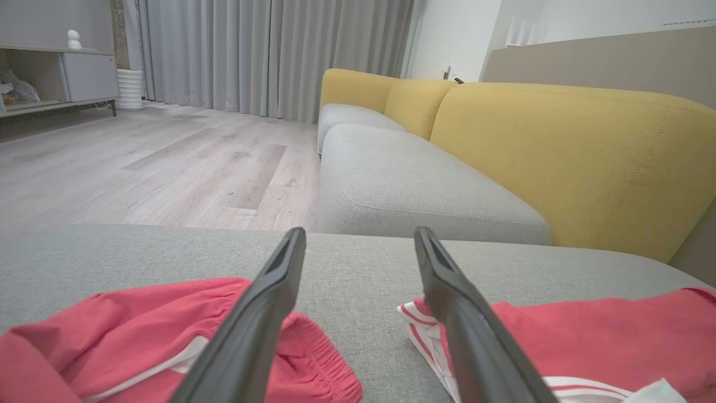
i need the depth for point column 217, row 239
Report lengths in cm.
32.3 centimeters
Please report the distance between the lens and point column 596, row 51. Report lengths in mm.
962 millimeters
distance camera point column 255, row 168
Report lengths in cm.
162.0 centimeters
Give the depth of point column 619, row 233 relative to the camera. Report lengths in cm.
60.6 centimeters
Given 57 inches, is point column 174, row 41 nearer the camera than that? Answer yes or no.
No
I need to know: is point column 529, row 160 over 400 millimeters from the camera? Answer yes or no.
Yes
